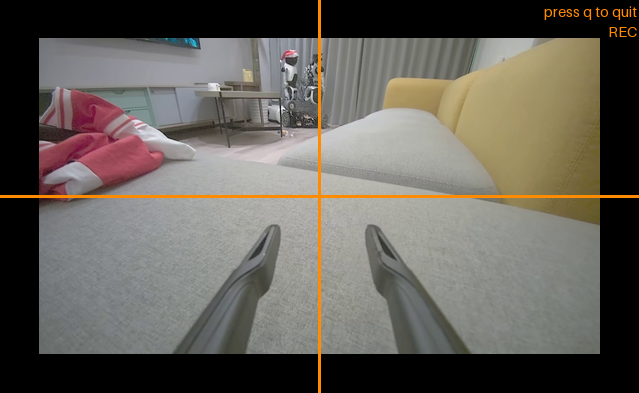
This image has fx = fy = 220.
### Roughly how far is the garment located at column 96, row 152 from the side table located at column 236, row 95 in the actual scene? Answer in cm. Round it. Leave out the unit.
190

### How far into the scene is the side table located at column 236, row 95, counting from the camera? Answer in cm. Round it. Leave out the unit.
182

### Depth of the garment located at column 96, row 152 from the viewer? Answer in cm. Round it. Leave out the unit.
24

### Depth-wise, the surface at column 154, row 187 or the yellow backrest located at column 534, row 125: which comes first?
surface at column 154, row 187

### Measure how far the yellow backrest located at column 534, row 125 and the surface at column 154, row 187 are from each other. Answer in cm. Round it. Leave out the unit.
69

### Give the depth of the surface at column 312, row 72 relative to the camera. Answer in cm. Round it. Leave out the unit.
306

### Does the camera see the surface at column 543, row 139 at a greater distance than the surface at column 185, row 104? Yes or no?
no

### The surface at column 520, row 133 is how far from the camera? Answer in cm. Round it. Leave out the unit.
48

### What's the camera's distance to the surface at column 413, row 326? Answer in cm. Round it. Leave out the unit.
6

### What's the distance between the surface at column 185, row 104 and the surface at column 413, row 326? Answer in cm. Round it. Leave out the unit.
263

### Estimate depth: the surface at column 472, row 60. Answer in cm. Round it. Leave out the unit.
260

